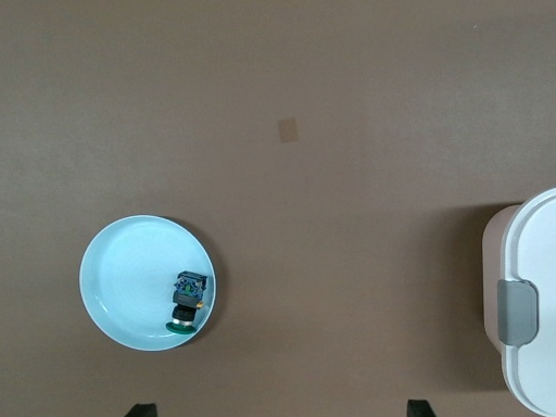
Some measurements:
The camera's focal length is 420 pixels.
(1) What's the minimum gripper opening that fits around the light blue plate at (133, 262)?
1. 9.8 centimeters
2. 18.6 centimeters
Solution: 2
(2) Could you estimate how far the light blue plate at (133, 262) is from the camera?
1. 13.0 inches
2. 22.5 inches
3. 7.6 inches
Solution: 2
